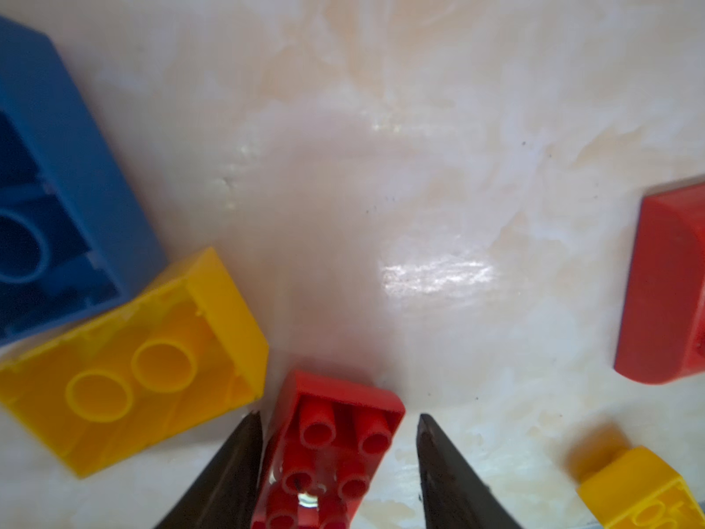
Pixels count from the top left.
Which is farther from the spot the photo was taken from, the spot at pixel (113, 117) or the spot at pixel (595, 389)?
1: the spot at pixel (595, 389) 2: the spot at pixel (113, 117)
1
How far back from the lens is the spot at pixel (251, 301)?
1: 6 inches 2: 12 inches 3: 3 inches 4: 2 inches
3
For the spot at pixel (580, 441) and the spot at pixel (74, 419), how much farther from the camera is the first?
1: 8 inches 2: 5 inches 3: 1 inch 4: 3 inches
4
How far back from the lens is the spot at pixel (342, 57)?
1: 1 inch 2: 3 inches
2
please estimate depth for the spot at pixel (253, 449)
(in inches) Round it.
3 inches
